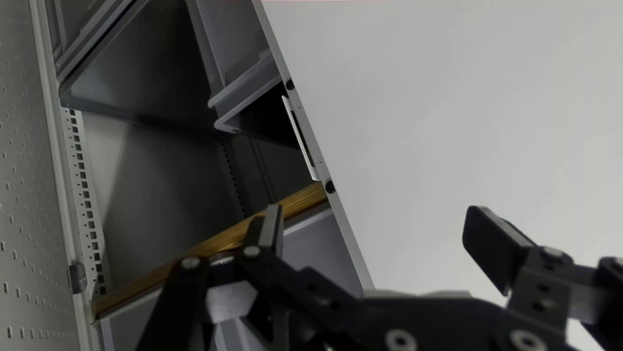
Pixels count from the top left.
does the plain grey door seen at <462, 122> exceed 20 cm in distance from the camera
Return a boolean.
true

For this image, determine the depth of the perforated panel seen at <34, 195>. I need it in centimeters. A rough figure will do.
60 cm

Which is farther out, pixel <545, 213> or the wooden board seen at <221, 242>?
the wooden board seen at <221, 242>

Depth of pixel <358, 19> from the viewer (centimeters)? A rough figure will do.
37 cm

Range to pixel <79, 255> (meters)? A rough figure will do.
0.73 m

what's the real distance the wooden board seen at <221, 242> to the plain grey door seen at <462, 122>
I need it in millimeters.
377 mm

